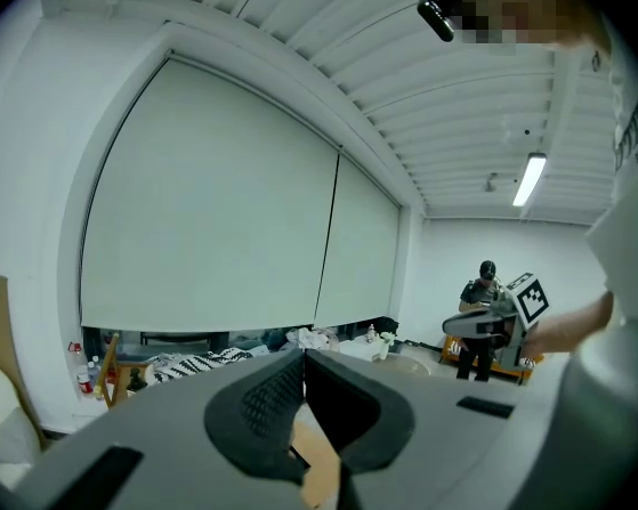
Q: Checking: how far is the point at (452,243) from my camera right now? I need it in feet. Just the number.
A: 10.1
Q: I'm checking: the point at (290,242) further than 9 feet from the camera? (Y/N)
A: N
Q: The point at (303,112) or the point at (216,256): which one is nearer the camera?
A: point at (216,256)
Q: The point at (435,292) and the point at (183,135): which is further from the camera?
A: point at (435,292)
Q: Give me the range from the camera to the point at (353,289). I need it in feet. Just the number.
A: 6.6
